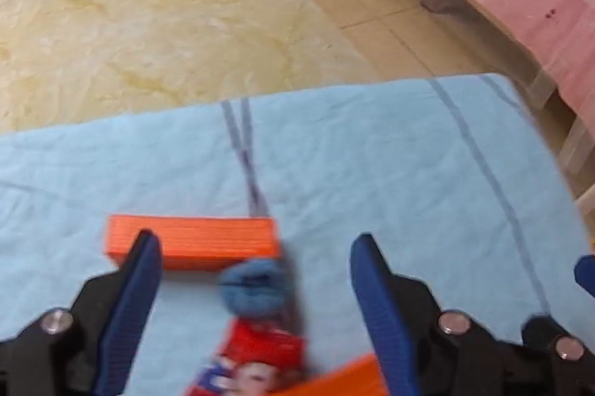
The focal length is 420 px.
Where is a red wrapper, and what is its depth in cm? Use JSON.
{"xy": [249, 366], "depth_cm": 17.0}
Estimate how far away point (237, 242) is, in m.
0.21
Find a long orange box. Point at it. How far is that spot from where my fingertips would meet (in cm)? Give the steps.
Where the fingertips would meet: pixel (254, 252), depth: about 13.1 cm
Long orange box: pixel (195, 242), depth: about 21.1 cm
Forward = object depth - fingertip depth = 21.1 - 13.1 = 8.0 cm
Right of the fingertips: about -3.1 cm
Down from the fingertips: about 1.6 cm
Total distance = sqrt(forward^2 + right^2 + down^2) = sqrt(8.0^2 + (-3.1)^2 + 1.6^2) = 8.7 cm
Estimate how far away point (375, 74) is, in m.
1.38
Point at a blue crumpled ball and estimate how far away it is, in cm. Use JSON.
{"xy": [257, 289], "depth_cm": 19.5}
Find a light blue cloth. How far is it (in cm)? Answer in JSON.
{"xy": [384, 151], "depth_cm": 27.5}
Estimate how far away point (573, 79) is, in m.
1.00
